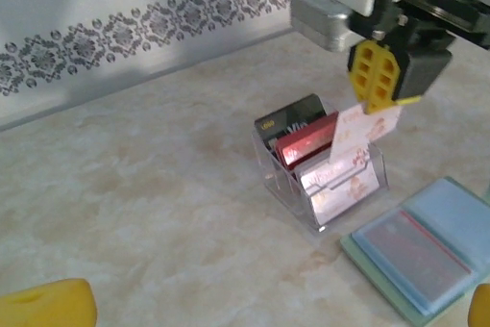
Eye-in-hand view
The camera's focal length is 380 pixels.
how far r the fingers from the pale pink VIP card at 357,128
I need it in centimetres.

22.8 cm.

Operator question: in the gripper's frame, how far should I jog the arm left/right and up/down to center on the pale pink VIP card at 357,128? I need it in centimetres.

6.2 cm right, 3.6 cm down.

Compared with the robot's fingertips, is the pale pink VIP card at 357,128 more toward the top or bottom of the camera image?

Top.

